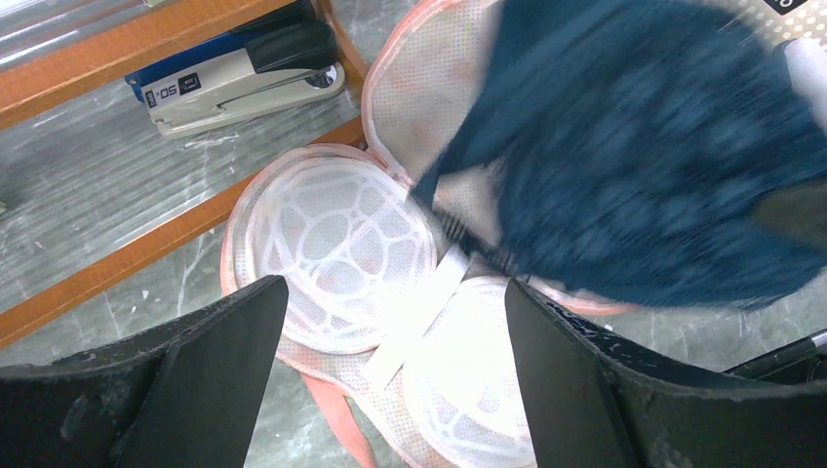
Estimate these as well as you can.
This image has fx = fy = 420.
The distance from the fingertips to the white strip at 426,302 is 192 millimetres.
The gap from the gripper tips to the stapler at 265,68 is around 231 millimetres.
